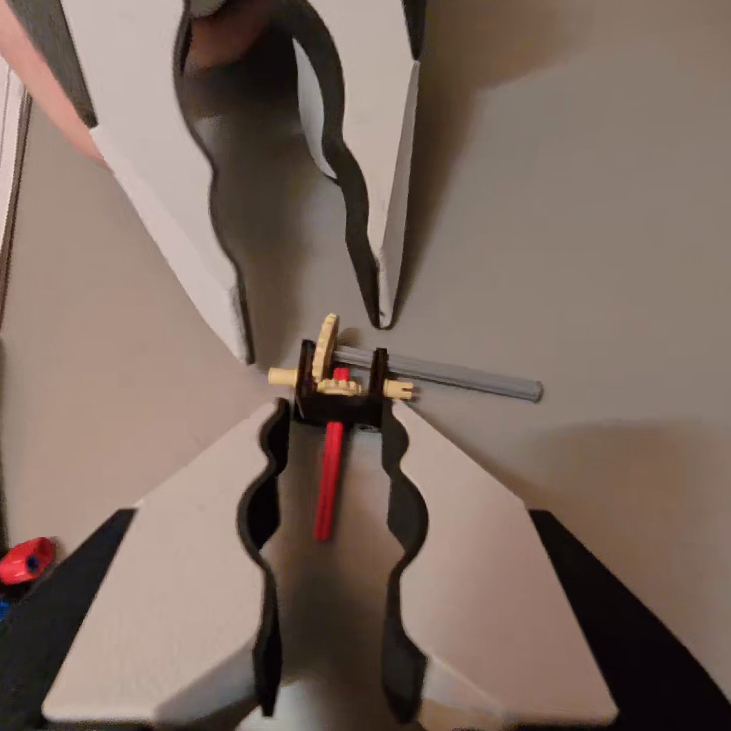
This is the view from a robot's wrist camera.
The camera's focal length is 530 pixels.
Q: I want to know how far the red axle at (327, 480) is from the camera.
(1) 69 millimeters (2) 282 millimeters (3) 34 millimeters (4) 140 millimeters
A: 4
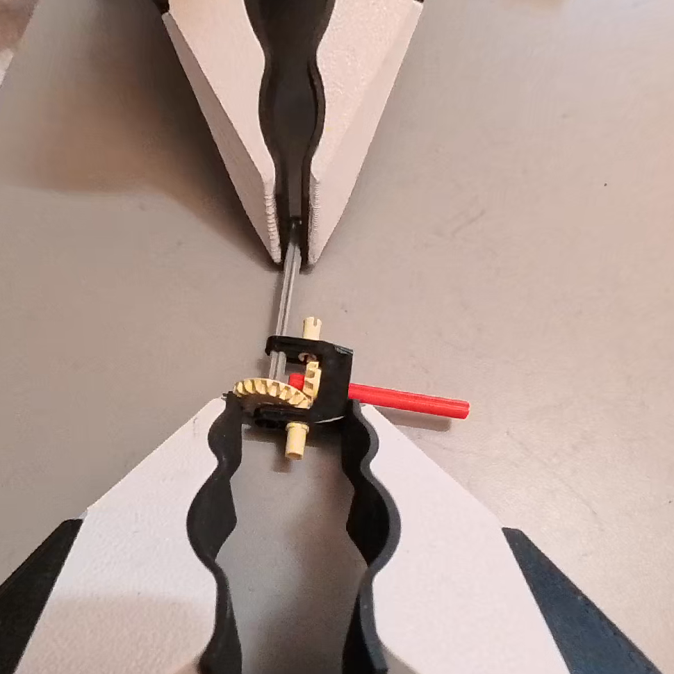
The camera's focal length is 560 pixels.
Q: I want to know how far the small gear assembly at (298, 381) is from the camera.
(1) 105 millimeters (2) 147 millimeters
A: 2
